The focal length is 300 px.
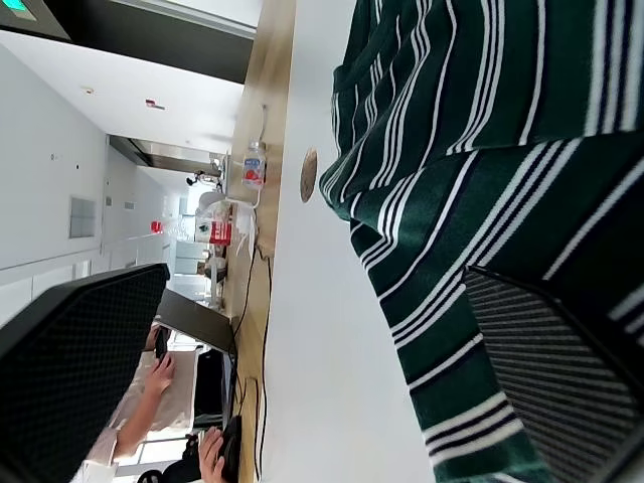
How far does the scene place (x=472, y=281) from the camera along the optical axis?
2.92 inches

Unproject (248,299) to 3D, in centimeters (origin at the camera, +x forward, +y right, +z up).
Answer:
(64.0, -15.8, -8.8)

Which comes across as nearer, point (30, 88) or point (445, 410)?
point (445, 410)

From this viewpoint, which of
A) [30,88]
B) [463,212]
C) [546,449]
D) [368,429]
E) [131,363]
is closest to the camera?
[546,449]

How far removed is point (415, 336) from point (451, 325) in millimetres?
18

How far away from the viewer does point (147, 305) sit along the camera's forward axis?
8.3 centimetres

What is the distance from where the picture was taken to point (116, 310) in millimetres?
71

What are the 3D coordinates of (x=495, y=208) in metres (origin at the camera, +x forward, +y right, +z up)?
(0.089, 0.051, 0.014)

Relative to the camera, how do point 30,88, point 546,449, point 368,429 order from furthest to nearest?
1. point 30,88
2. point 368,429
3. point 546,449

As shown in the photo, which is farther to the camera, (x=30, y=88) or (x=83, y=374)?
(x=30, y=88)

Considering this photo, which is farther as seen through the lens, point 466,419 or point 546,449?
point 466,419

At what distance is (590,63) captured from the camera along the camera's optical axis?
0.07 metres

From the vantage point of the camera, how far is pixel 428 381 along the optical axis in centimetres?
11.2

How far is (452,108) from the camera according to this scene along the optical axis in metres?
0.10

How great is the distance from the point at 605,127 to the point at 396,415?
122mm

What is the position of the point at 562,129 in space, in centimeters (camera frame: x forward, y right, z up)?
(7.4, 5.8, 3.1)

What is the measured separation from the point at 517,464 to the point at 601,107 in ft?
0.29

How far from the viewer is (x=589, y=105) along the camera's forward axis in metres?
0.07

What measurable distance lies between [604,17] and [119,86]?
141.06 inches

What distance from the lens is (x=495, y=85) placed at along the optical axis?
90mm

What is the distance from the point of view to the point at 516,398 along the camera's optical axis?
63 millimetres

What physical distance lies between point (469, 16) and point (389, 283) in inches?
3.85

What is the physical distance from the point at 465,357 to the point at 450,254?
1.35 inches
